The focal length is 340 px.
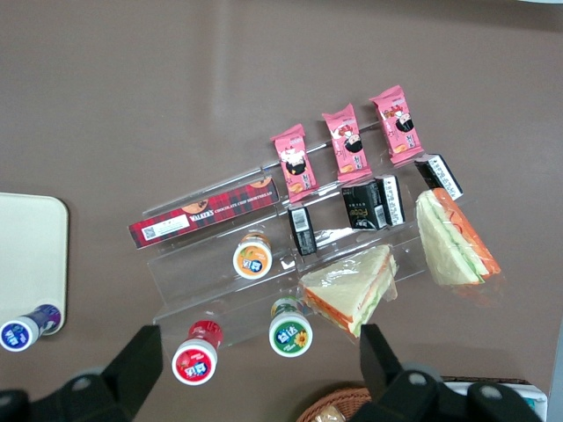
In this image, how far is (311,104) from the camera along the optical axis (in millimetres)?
624

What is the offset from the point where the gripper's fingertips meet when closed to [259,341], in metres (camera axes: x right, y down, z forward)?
(-0.042, 0.203, 0.510)

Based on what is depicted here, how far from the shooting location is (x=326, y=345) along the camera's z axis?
67.0 centimetres

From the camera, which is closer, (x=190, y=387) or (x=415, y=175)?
(x=415, y=175)

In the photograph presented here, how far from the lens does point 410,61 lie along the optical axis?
24.47 inches

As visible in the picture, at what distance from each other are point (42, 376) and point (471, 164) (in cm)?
92.9

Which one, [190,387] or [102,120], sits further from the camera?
[190,387]

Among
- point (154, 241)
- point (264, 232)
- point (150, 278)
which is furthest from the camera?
point (150, 278)

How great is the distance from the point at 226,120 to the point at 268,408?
57.4 centimetres

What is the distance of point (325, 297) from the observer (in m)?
0.433

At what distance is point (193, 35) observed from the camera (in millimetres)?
607

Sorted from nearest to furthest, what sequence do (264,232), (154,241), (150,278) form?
(154,241)
(264,232)
(150,278)

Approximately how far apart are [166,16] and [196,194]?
324 mm

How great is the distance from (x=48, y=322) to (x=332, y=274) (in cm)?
53.2

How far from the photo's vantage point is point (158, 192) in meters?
0.632

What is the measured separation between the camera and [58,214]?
628 millimetres

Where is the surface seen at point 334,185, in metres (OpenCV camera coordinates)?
(0.089, -0.046, 0.617)

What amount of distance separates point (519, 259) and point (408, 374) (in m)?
0.710

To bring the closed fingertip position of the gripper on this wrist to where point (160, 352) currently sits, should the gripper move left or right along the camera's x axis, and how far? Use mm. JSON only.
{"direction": "left", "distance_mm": 41}

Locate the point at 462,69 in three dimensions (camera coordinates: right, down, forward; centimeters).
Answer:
(32.9, -26.5, 62.5)

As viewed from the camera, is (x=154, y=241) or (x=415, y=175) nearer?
(x=154, y=241)

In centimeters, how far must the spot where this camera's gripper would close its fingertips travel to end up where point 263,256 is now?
33.2

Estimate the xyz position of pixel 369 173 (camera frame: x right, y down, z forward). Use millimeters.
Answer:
(147, -66, 589)

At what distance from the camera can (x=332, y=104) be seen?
625 millimetres

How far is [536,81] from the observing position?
0.631 meters

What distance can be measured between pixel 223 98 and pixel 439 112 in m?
0.402

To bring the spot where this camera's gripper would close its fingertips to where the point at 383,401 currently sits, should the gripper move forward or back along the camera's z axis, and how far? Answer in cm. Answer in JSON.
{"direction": "back", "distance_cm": 7.1}
